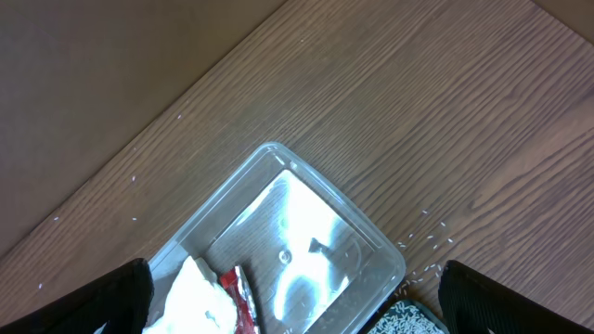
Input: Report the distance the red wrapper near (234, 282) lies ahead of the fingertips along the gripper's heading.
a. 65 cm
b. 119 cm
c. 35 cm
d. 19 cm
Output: d.
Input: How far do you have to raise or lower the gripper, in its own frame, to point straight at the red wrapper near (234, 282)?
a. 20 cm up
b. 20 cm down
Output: b.
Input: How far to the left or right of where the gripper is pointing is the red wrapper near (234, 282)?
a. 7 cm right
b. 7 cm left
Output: b.
